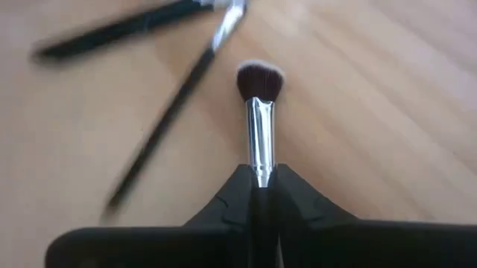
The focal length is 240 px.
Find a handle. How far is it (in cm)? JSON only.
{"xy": [203, 64], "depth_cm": 13.5}
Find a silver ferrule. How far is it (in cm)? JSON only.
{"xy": [261, 108], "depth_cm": 11.2}
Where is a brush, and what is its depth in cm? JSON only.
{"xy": [261, 77], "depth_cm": 11.8}
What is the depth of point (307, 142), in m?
0.118
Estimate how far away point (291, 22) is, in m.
0.150
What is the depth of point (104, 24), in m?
0.144
